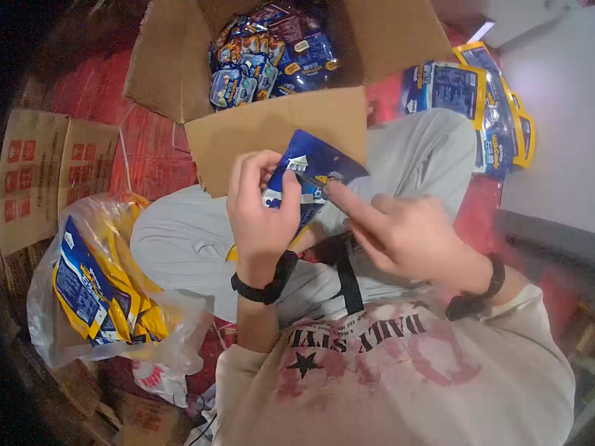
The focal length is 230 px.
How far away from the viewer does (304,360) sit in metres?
0.263

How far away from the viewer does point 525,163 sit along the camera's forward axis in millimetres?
394

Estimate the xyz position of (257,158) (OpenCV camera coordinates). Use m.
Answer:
(-0.046, -0.070, 0.244)

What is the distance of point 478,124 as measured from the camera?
406 millimetres

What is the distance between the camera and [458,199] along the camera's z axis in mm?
351

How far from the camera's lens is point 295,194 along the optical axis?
0.855ft

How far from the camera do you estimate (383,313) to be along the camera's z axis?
30.9cm

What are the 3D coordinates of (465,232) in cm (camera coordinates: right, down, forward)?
(55.1, 2.8, 60.9)

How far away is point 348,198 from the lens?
23.5cm

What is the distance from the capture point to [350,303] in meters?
0.400

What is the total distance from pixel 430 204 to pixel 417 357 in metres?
0.184

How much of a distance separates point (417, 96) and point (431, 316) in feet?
1.796

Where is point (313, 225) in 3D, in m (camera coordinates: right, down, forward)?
(0.034, 0.005, 0.474)

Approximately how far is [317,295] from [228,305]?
0.179 metres

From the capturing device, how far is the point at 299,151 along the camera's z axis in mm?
270
